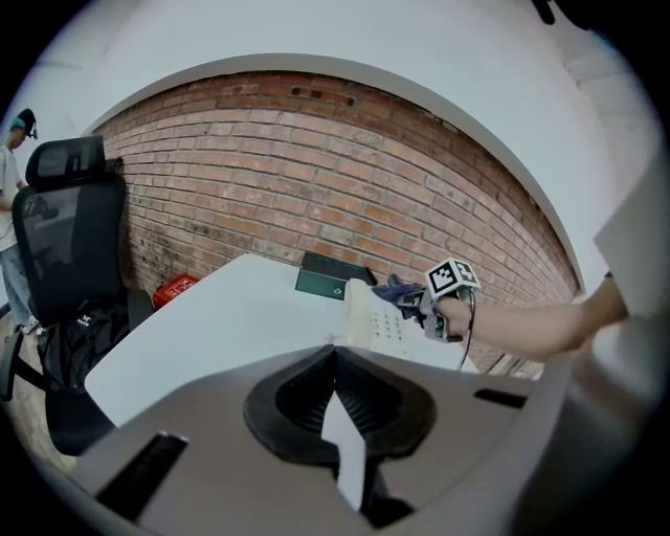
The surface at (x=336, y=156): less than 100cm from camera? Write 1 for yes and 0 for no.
1

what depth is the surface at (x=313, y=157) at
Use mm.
462

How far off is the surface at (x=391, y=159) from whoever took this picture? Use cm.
46

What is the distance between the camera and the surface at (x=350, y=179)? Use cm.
49

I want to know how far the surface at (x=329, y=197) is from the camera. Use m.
0.51

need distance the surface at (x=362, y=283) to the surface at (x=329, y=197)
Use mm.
310

